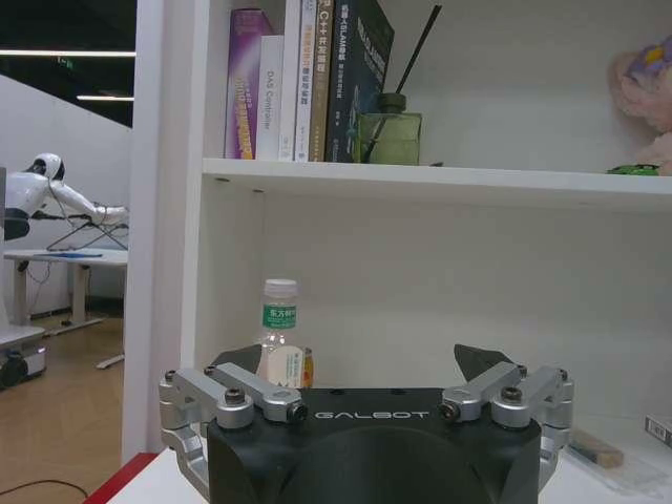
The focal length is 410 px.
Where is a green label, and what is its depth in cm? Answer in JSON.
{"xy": [278, 317], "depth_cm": 50.0}
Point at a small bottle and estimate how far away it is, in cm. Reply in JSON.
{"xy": [389, 135], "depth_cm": 56.4}
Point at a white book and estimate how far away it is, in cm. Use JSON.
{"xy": [271, 42], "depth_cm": 52.8}
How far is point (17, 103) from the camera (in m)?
3.639
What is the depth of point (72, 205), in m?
2.703
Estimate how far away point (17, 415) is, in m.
2.094
